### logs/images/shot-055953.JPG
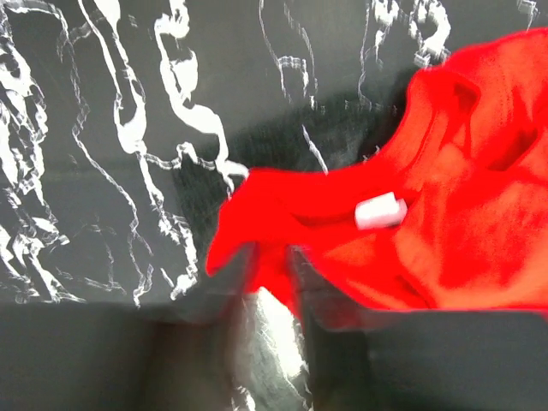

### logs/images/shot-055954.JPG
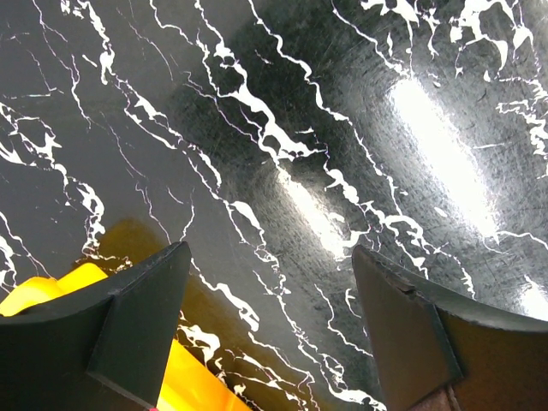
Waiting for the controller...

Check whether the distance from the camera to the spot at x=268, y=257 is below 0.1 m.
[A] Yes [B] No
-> [B]
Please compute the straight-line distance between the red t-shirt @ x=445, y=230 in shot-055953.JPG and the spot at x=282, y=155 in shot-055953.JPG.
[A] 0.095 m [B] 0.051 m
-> [A]
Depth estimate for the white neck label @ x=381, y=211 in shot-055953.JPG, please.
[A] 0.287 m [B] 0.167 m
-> [B]
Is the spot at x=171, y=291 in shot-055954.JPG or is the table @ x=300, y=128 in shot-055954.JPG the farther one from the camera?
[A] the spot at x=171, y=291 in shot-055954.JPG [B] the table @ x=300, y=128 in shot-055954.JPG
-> [B]
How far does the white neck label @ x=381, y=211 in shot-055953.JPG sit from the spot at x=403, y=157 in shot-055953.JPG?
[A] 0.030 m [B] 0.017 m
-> [A]
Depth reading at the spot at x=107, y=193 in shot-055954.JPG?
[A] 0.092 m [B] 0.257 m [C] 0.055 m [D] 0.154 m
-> [B]
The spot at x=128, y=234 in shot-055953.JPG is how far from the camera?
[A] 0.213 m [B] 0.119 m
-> [A]
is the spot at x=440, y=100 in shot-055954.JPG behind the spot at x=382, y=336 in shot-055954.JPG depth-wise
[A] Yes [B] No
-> [A]
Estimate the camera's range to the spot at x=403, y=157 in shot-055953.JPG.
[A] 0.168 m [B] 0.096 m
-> [A]
